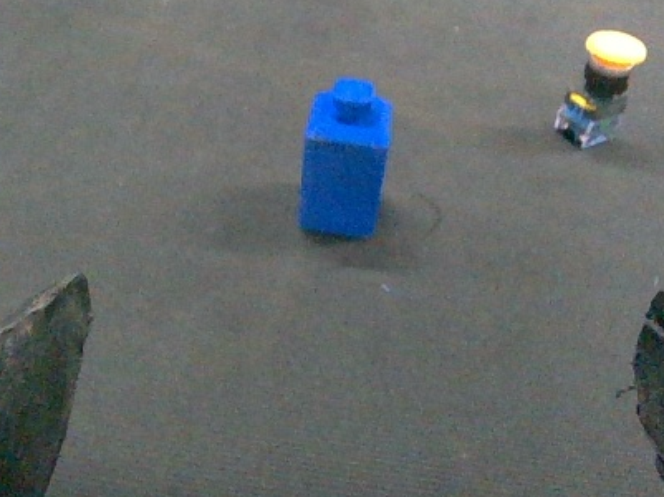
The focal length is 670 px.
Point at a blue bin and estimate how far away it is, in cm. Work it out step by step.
Location: (350, 123)
Opposite edges: (333, 234), (356, 80)
Apparent span = sqrt((356 - 333)^2 + (234 - 80)^2) = 156 px
Real span: about 9.4 cm
Depth = focal length * real span / apparent span = 670 * 9.4 / 156 = 40.4 cm
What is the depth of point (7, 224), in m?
0.395
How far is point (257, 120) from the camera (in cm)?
49.6
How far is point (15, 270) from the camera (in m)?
0.367
